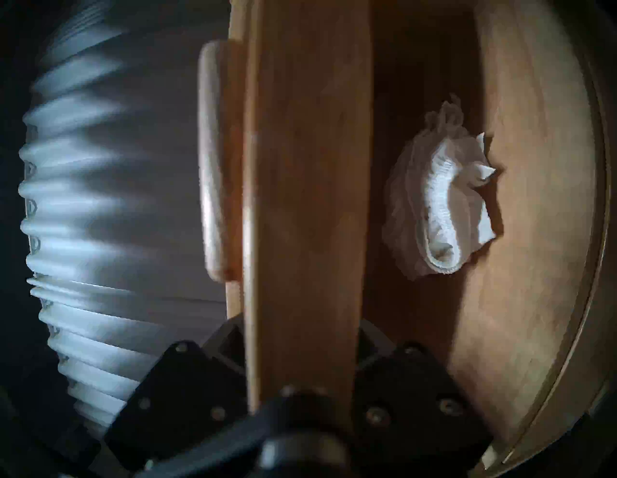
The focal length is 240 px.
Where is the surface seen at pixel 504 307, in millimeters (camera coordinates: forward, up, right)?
(149, -51, 145)

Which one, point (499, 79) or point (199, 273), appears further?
point (199, 273)

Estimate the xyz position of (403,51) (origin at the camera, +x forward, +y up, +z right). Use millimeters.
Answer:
(254, 231, 122)

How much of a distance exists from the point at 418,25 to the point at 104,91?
132.0cm

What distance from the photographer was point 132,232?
986 millimetres

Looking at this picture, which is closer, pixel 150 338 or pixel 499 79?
pixel 499 79

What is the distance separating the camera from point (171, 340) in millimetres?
1031

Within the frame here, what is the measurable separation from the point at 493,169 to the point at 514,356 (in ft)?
0.435

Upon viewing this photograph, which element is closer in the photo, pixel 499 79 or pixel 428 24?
pixel 499 79

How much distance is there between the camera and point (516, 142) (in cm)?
13.8

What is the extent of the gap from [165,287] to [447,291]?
3.672ft

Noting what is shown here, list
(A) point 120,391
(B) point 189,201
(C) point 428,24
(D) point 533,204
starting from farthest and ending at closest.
(A) point 120,391
(B) point 189,201
(C) point 428,24
(D) point 533,204

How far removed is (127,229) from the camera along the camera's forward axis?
98.4 centimetres

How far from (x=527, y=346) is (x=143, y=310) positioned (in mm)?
1301

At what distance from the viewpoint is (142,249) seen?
0.995 meters

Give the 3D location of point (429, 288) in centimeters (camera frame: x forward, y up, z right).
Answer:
(26.2, -5.9, 14.4)

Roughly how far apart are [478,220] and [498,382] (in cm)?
12.3

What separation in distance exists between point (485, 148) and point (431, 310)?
177 millimetres

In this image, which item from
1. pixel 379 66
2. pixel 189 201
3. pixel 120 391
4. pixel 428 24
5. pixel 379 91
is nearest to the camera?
pixel 428 24

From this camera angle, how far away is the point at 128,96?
0.879 meters

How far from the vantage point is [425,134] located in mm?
204

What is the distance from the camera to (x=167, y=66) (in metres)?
0.844

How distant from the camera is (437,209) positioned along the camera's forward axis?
0.171 m
